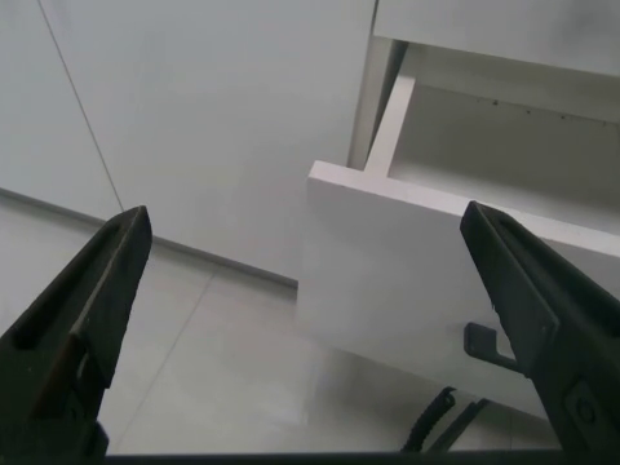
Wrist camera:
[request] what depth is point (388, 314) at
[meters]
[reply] about 0.30 meters
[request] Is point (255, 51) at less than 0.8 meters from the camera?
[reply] yes
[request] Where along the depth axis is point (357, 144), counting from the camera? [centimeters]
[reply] about 41 centimeters
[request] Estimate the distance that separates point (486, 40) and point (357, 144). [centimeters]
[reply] about 14 centimeters
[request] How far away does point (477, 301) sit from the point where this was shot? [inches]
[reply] about 10 inches
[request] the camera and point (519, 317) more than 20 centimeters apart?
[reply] no
